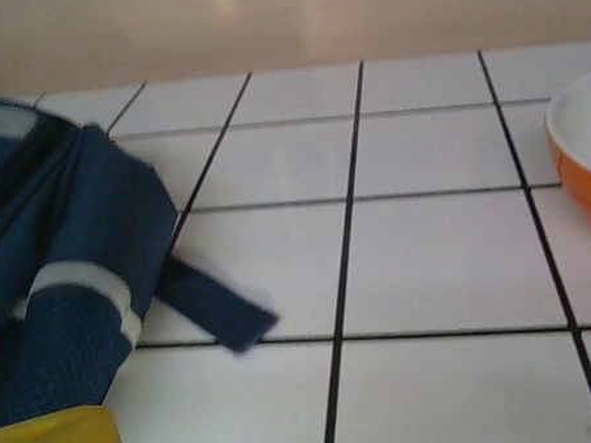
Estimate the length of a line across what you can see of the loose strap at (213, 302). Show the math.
Real span: about 2.3 cm
Edges: (200, 326), (224, 285)
Apparent span = sqrt((224 - 200)^2 + (326 - 285)^2) = 48 px
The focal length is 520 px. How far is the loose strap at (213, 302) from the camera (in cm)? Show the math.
Depth = focal length * real span / apparent span = 520 * 2.3 / 48 = 24.9 cm
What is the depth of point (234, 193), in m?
0.317
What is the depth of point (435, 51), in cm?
47.3
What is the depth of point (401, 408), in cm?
19.6
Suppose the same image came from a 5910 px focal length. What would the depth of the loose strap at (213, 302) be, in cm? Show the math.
Depth = focal length * real span / apparent span = 5910 * 2.3 / 48 = 283.2 cm
